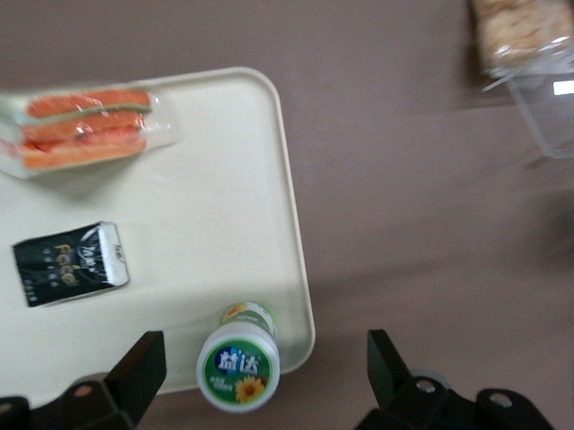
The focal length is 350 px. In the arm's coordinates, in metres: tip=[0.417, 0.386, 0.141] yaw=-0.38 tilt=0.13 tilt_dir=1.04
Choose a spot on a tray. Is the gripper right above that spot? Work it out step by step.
Tray: at (215, 207)
Where the gripper would land: (278, 275)
Error right in the image ~ -0.054 m
Error up in the image ~ 0.061 m
Image right, in the arm's axes = (cos(yaw), sin(yaw)) = (cos(-0.38), sin(-0.38)) = (0.929, -0.371)
Image up, in the arm's axes = (-sin(yaw), cos(yaw)) = (0.371, 0.929)
Move = error right * image right + error up * image up = -0.054 * (0.929, -0.371) + 0.061 * (0.371, 0.929) = (-0.028, 0.077) m
New position = tip + move = (0.417, 0.386) + (-0.028, 0.077) = (0.389, 0.463) m
Distance to move = sqrt((-0.028)**2 + 0.077**2) = 0.082 m
Lined up (within 0.02 m)? 0.082 >= 0.02, so no
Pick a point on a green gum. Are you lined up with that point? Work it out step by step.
Green gum: at (238, 367)
Where the gripper would land: (278, 275)
Error right in the image ~ -0.019 m
Error up in the image ~ -0.028 m
Image right, in the arm's axes = (cos(yaw), sin(yaw)) = (cos(-0.38), sin(-0.38)) = (0.929, -0.371)
Image up, in the arm's axes = (-sin(yaw), cos(yaw)) = (0.371, 0.929)
Move = error right * image right + error up * image up = -0.019 * (0.929, -0.371) + (-0.028) * (0.371, 0.929) = (-0.028, -0.019) m
New position = tip + move = (0.417, 0.386) + (-0.028, -0.019) = (0.389, 0.367) m
Distance to move = sqrt((-0.028)**2 + (-0.019)**2) = 0.034 m
Lined up (within 0.02 m)? 0.034 >= 0.02, so no
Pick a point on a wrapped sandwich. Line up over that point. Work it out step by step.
Wrapped sandwich: at (86, 130)
Where the gripper would land: (278, 275)
Error right in the image ~ -0.129 m
Error up in the image ~ 0.115 m
Image right, in the arm's axes = (cos(yaw), sin(yaw)) = (cos(-0.38), sin(-0.38)) = (0.929, -0.371)
Image up, in the arm's axes = (-sin(yaw), cos(yaw)) = (0.371, 0.929)
Move = error right * image right + error up * image up = -0.129 * (0.929, -0.371) + 0.115 * (0.371, 0.929) = (-0.077, 0.155) m
New position = tip + move = (0.417, 0.386) + (-0.077, 0.155) = (0.340, 0.541) m
Distance to move = sqrt((-0.077)**2 + 0.155**2) = 0.173 m
Lined up before moving (within 0.02 m)? 0.173 >= 0.02, so no
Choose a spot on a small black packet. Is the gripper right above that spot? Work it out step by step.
Small black packet: at (71, 263)
Where the gripper would land: (278, 275)
Error right in the image ~ -0.164 m
Error up in the image ~ 0.019 m
Image right, in the arm's axes = (cos(yaw), sin(yaw)) = (cos(-0.38), sin(-0.38)) = (0.929, -0.371)
Image up, in the arm's axes = (-sin(yaw), cos(yaw)) = (0.371, 0.929)
Move = error right * image right + error up * image up = -0.164 * (0.929, -0.371) + 0.019 * (0.371, 0.929) = (-0.145, 0.078) m
New position = tip + move = (0.417, 0.386) + (-0.145, 0.078) = (0.272, 0.464) m
Distance to move = sqrt((-0.145)**2 + 0.078**2) = 0.165 m
Lined up (within 0.02 m)? 0.165 >= 0.02, so no
